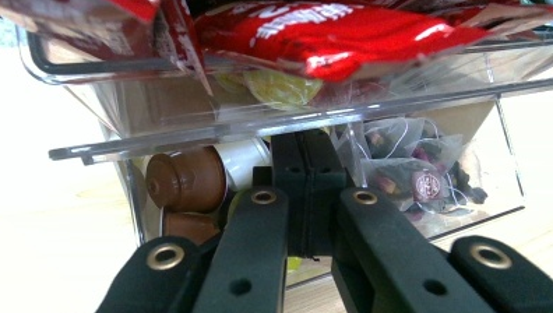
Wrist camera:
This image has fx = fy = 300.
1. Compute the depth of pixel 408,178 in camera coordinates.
0.210 meters.
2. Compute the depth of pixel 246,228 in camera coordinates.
0.066 meters.
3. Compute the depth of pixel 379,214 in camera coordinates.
0.071 meters.
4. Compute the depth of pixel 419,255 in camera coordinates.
0.058 meters.
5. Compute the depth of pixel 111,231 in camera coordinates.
0.234 meters.
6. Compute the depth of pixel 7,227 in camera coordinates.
0.223 meters.
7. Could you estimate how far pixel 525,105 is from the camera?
Its depth is about 0.429 meters.
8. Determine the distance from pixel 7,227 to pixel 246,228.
That's roughly 0.252 meters.
